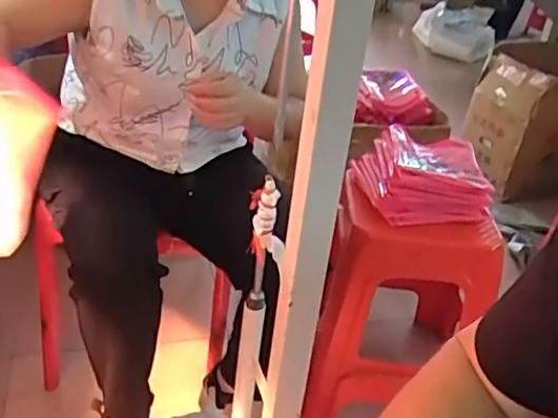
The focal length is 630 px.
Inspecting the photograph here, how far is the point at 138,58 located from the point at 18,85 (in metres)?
0.313

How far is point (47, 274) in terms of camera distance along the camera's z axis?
48.00 inches

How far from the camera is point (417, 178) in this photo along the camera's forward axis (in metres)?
1.206

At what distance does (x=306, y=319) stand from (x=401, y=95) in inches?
58.60

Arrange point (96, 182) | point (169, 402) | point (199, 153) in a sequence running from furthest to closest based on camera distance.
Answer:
1. point (169, 402)
2. point (199, 153)
3. point (96, 182)

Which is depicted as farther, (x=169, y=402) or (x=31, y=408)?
(x=169, y=402)

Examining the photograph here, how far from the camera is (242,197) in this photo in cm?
112.2

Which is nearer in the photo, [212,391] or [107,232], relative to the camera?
[107,232]

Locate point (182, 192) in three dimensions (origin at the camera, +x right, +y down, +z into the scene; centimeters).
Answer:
(-16.6, -2.8, 108.1)

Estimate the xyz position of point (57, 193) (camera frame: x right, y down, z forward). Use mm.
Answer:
(-344, -24, 976)

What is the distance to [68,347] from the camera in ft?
4.374

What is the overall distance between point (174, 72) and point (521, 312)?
76.1cm

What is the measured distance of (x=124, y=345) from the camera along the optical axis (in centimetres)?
100.2

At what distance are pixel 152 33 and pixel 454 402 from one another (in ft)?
2.540

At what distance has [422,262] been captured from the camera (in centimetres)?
122.8

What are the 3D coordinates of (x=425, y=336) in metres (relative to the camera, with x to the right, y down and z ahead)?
(0.400, 0.349, 1.718)

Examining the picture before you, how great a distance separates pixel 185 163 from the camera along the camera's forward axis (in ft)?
3.534

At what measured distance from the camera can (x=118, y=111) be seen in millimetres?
1028

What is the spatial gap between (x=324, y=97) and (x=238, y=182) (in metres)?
0.528

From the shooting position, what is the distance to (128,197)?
3.359 ft

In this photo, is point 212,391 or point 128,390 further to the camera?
point 212,391

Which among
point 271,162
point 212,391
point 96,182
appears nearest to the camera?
point 96,182

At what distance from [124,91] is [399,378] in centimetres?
83.4
